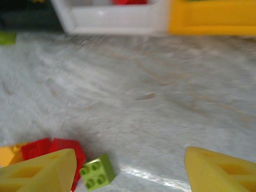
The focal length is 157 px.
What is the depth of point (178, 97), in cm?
17.6
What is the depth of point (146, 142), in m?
0.184
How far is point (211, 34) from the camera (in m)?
0.142
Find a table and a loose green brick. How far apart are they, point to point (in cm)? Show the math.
Table: at (140, 108), depth ≈ 18.8 cm
Loose green brick: at (97, 171), depth ≈ 18.1 cm
Offset across the image ≈ 8.9 cm
Depth offset = 18.8 − 18.1 = 0.7 cm
Total distance = √(offset across the image² + depth offset²) = √(8.9² + 0.7²) = 8.9 cm
